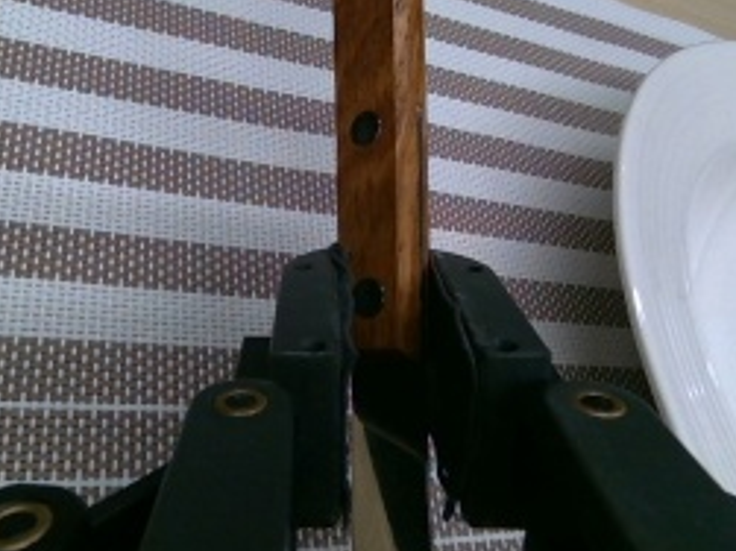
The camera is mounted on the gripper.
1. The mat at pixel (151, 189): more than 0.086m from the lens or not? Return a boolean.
true
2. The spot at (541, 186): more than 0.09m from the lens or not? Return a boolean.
true
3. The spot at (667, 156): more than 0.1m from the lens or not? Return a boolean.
true
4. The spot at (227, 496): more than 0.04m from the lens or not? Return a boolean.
true
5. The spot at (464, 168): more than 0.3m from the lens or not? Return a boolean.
false
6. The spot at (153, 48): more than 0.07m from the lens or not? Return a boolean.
true
